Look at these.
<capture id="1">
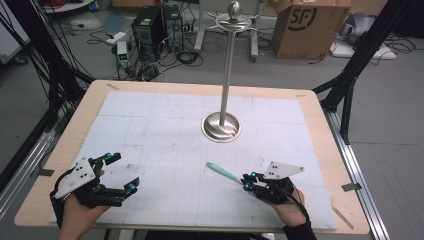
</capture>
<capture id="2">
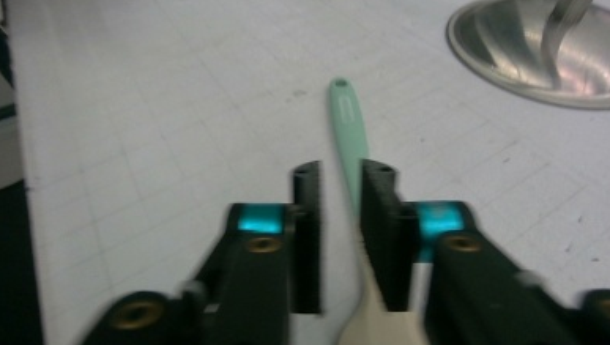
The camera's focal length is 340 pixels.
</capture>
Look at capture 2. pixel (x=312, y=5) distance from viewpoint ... 12.0 inches
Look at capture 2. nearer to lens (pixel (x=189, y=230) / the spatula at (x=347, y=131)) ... pixel (x=189, y=230)
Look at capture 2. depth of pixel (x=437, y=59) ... 9.5 inches
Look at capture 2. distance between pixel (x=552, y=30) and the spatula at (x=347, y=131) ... 6.9 inches
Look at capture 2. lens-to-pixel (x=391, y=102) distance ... 8.4 inches
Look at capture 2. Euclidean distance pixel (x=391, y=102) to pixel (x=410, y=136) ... 1.2 inches
